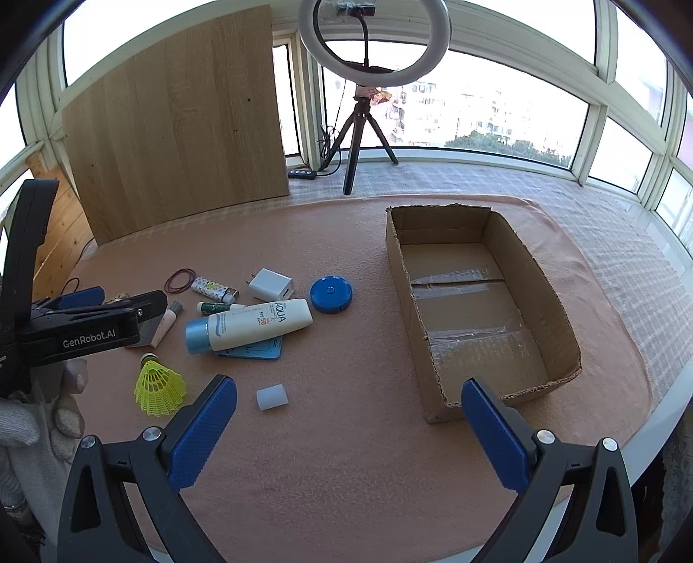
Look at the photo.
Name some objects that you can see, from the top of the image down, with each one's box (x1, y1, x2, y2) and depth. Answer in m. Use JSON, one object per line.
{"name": "black tripod", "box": [320, 97, 398, 195], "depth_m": 0.420}
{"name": "cardboard box", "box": [386, 204, 581, 423], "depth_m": 0.307}
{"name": "white power adapter", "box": [248, 268, 295, 302], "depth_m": 0.311}
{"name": "blue round lid", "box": [310, 276, 353, 314], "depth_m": 0.311}
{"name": "sunscreen tube", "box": [185, 299, 313, 355], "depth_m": 0.262}
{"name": "green glue stick", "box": [197, 302, 244, 315], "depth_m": 0.305}
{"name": "blue round lid", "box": [185, 317, 211, 355], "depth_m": 0.251}
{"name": "blue card", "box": [216, 336, 282, 359], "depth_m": 0.278}
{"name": "yellow shuttlecock", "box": [134, 353, 186, 416], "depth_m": 0.221}
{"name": "white cylindrical cap", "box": [256, 384, 288, 411], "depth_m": 0.238}

